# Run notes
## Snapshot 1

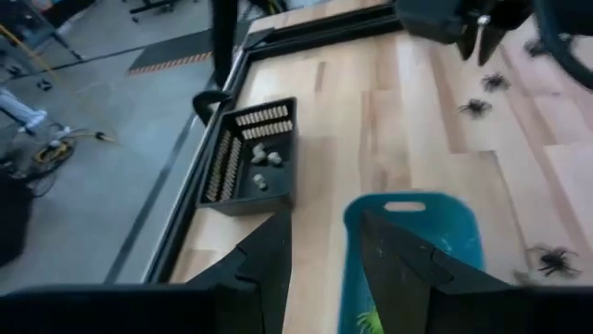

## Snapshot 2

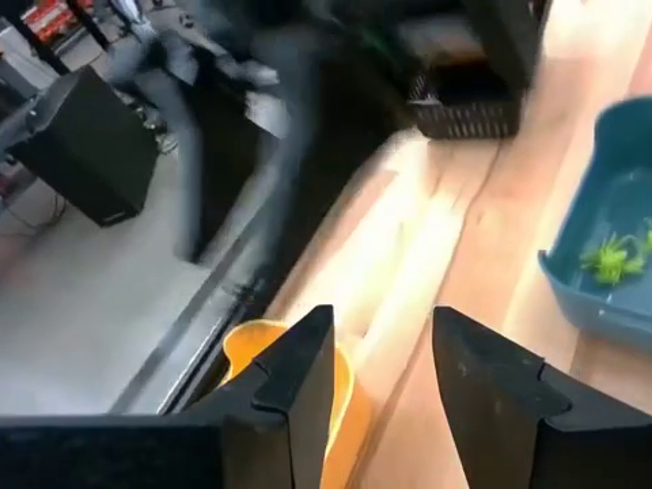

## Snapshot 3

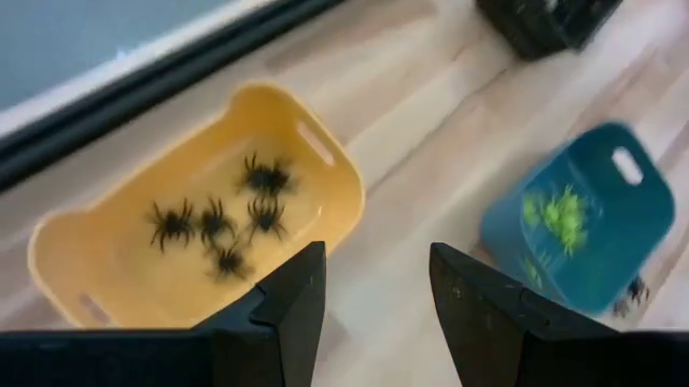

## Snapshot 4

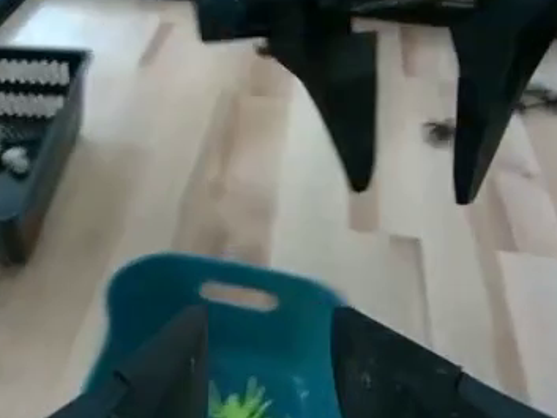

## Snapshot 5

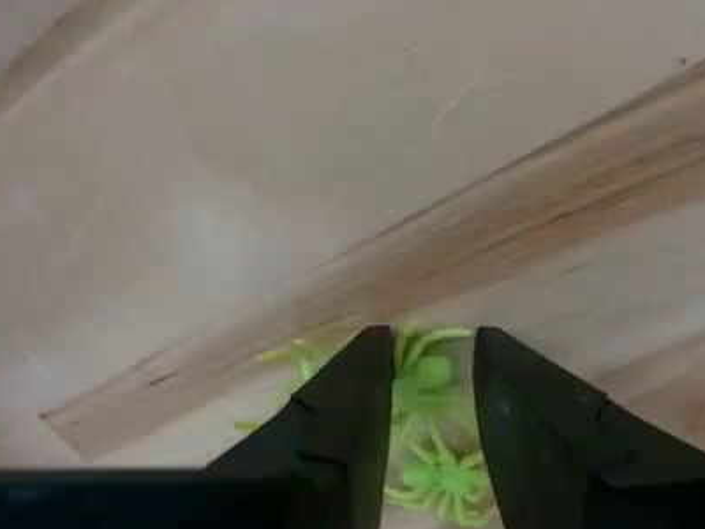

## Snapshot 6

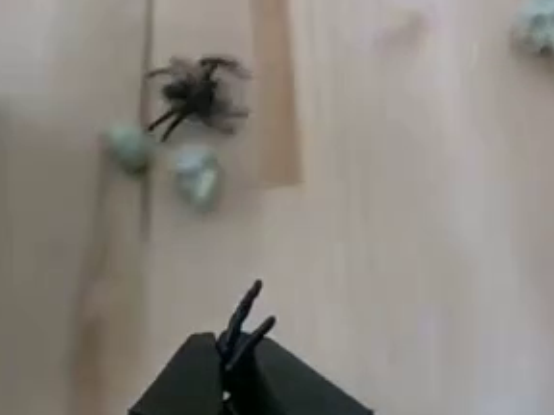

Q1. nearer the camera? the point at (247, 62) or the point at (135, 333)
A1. the point at (135, 333)

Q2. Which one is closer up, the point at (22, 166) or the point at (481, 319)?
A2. the point at (481, 319)

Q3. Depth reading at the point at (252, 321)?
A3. around 0.159 metres

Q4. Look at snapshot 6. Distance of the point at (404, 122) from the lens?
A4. around 0.175 metres

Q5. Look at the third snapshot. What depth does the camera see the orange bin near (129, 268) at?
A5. around 0.205 metres

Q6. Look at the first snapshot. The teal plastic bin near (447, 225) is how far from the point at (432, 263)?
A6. around 0.220 metres

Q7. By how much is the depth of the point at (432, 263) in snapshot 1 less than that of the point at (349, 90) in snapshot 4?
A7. 0.166 metres

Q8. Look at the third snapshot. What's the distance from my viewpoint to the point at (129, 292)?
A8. around 0.200 metres

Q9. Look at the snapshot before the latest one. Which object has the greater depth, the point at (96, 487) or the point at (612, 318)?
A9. the point at (612, 318)

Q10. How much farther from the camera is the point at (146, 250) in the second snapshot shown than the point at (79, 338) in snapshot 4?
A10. 1.795 metres

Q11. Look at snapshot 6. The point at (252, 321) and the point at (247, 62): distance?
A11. around 0.079 metres

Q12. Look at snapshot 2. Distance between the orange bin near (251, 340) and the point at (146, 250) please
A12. around 1.905 metres

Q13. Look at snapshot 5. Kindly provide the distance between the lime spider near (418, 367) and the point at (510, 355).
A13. around 0.024 metres

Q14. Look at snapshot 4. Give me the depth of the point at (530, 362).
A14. around 0.260 metres

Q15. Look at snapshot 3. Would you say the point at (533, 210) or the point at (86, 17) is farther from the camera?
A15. the point at (533, 210)

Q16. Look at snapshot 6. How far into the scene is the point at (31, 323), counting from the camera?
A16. around 0.166 metres

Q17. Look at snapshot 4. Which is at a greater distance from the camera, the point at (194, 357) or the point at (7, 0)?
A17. the point at (7, 0)

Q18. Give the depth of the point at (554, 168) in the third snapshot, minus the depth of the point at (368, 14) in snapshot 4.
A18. -0.176 metres

